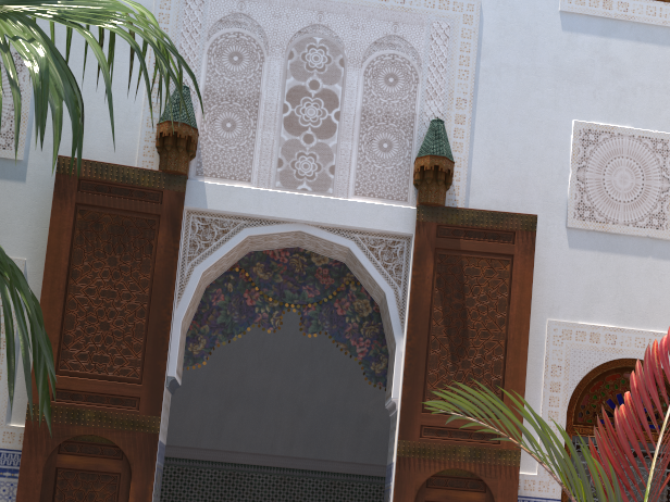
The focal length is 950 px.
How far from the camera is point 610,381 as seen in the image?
4.56 m

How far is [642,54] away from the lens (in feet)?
16.5

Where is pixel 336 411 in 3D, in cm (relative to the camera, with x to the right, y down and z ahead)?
(1, 120, 717)

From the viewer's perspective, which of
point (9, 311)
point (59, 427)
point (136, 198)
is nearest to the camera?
point (9, 311)

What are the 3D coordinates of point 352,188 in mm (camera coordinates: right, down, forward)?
(88, -289, 4717)

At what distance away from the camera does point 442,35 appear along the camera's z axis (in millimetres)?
4974

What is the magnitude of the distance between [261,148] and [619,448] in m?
2.22

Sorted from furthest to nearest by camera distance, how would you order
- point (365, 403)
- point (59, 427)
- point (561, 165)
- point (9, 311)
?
1. point (365, 403)
2. point (561, 165)
3. point (59, 427)
4. point (9, 311)

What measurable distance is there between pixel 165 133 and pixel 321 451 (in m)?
3.26

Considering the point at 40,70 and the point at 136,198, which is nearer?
the point at 40,70

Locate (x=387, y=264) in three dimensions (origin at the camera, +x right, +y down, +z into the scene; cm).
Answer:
(25, 7, 464)

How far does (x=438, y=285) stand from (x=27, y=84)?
2123 millimetres

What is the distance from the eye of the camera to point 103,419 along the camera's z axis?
13.9 ft

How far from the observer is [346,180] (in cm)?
473

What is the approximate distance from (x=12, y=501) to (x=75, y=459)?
0.35m

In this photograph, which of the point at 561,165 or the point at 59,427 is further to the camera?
the point at 561,165

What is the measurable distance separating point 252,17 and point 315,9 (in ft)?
1.01

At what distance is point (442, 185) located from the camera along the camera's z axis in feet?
15.3

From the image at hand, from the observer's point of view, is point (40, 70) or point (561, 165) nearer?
point (40, 70)

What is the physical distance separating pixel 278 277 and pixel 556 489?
67.7 inches

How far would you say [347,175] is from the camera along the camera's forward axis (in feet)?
15.5

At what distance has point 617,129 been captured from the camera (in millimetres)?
4904

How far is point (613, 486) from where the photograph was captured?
11.0 ft
